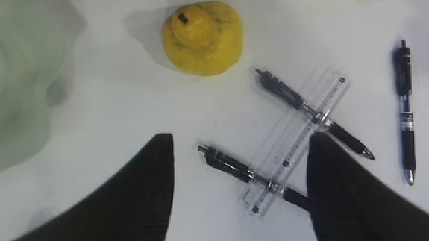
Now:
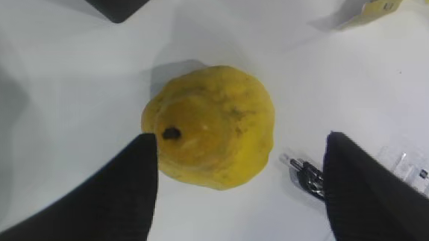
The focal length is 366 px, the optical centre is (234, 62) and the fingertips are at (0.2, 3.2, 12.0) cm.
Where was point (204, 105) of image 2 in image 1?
[200, 10]
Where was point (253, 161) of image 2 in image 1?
[229, 53]
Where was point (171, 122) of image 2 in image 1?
[182, 12]
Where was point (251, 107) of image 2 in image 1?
[228, 19]
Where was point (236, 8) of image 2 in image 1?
out of view
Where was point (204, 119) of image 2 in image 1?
[200, 15]
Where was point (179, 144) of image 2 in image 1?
[185, 25]
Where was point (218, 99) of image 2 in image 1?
[209, 11]
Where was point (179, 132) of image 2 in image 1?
[186, 19]
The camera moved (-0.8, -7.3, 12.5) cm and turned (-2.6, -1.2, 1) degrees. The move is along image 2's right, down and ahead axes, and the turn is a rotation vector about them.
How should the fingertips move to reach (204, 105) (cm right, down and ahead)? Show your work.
Match in image 1: (200, 10)
Lens distortion: small
With the camera's turn undone = (200, 10) rotated by (2.6, 1.2, -1) degrees = (206, -6)
Parallax in y = -6 − 105 = -111 px
Pixels from centre = -6 − 62 = -68 px
Depth = (focal length × move down − pixels from centre × move ahead) / parallax = (366 × (-7.3) − (-68) × 12.5) / (-111) = (-2671.8 − (-850)) / (-111) = -1821.8 / (-111) = 16.4 cm
Right of the camera = (x − centre x) × depth / focal length = (204 − 234) × 16.4 / 366 = -1.3 cm
Down from the camera = (y − centre y) × depth / focal length = (105 − 62) × 16.4 / 366 = 1.9 cm
Offset = (right, down, depth) − fingertips = (-1.3, 1.9, 16.4) − (0.2, 3.2, 12.0) = (-1.5, -1.3, 4.4) cm
Would closing now pinch that exact spot? no
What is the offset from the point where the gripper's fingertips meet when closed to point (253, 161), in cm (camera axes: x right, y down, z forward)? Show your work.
Match in image 1: (229, 53)
Lens distortion: small
With the camera's turn undone = (229, 53) rotated by (2.6, 1.2, -1) degrees = (236, 36)
Parallax in y = 36 − 161 = -125 px
Pixels from centre = 36 − 62 = -26 px
Depth = (focal length × move down − pixels from centre × move ahead) / parallax = (366 × (-7.3) − (-26) × 12.5) / (-125) = (-2671.8 − (-325)) / (-125) = -2346.8 / (-125) = 18.8 cm
Right of the camera = (x − centre x) × depth / focal length = (253 − 234) × 18.8 / 366 = 1.0 cm
Down from the camera = (y − centre y) × depth / focal length = (161 − 62) × 18.8 / 366 = 5.1 cm
Offset = (right, down, depth) − fingertips = (1.0, 5.1, 18.8) − (0.2, 3.2, 12.0) = (0.8, 1.9, 6.8) cm
Would closing now pinch that exact spot? no
